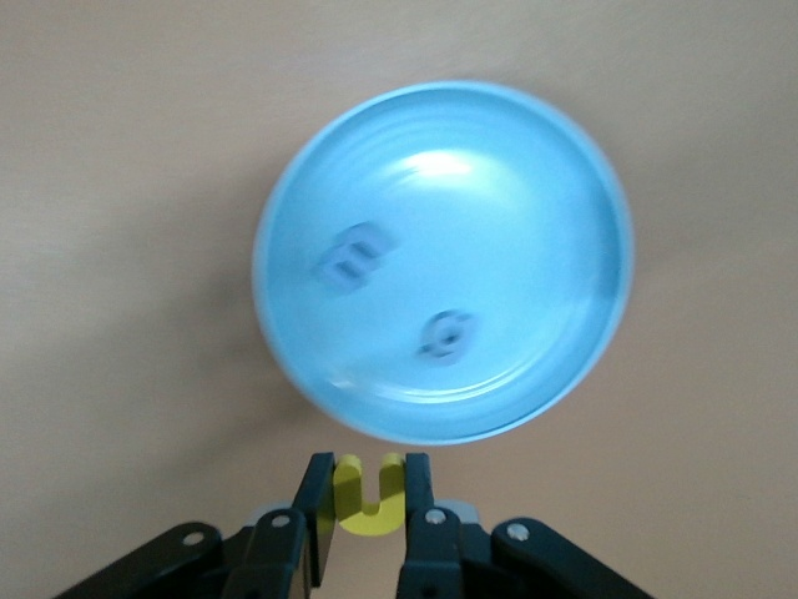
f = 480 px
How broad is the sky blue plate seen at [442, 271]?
The span of the sky blue plate seen at [442, 271] from edge to edge is 199 mm.
